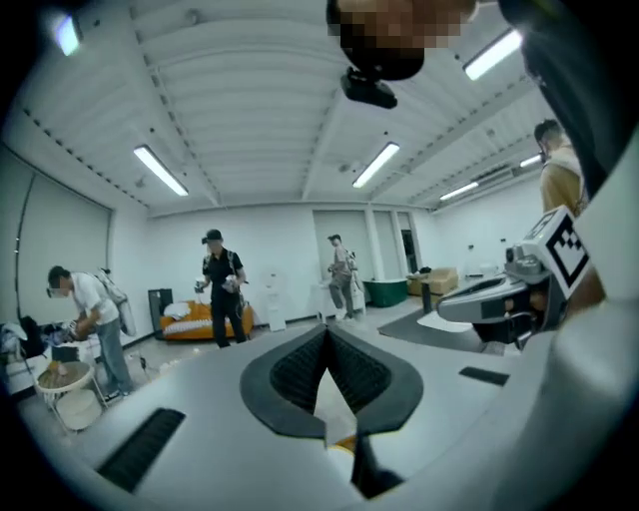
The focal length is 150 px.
Of pixel column 351, row 159 and pixel column 325, row 236, which is a longer way from the camera? Answer: Pixel column 325, row 236 is further.
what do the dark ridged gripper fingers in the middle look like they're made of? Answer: They look like black rubber or a similar soft plastic.
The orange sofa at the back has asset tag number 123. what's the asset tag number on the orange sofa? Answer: The orange sofa's asset tag number is 123.
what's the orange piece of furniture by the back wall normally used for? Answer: Sitting or lounging on
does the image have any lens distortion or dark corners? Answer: Yes, it's a wide fisheye view with strong curvature and dark corners.
which of pixel column 415, row 187 and the orange sofa at column 196, row 318 does the camera see from farther away Answer: Pixel column 415, row 187.
